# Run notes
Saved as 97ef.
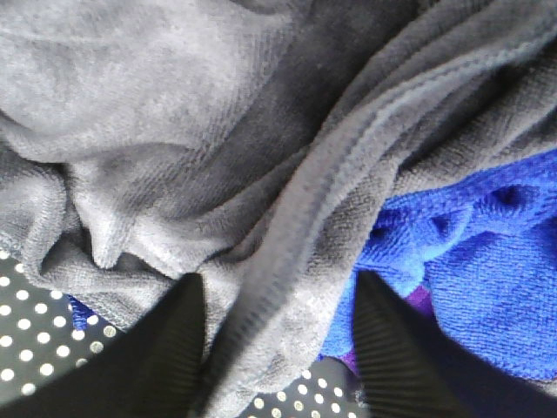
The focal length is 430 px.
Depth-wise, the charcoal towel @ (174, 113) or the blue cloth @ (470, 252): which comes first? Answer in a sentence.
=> The charcoal towel is the nearer one.
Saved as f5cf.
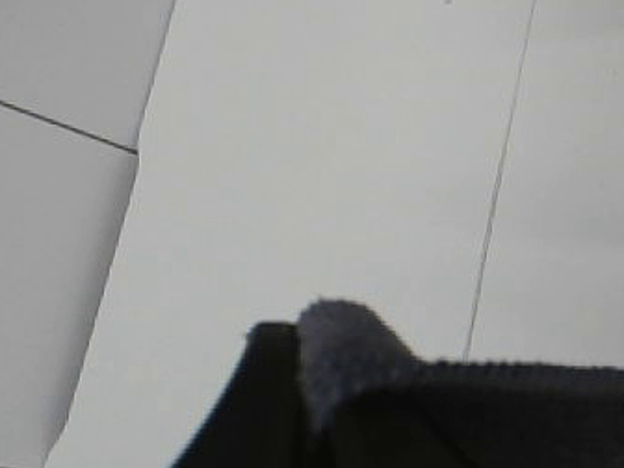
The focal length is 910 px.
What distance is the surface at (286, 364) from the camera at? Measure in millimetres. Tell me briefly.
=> Around 104 mm.
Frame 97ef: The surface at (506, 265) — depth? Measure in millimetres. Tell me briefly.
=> Around 150 mm.
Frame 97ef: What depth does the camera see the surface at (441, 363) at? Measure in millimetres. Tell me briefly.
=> 74 mm from the camera.
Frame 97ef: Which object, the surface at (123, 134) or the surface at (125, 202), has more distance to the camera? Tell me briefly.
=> Farther: the surface at (125, 202)
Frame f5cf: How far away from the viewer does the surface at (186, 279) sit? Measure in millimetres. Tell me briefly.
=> 1038 mm or so.
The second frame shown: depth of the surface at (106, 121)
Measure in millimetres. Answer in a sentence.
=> It's about 1194 mm away.
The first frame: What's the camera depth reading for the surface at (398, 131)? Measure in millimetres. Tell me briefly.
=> 116 mm.
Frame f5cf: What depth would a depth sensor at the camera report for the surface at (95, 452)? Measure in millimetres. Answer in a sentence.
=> I'd say 1080 mm.
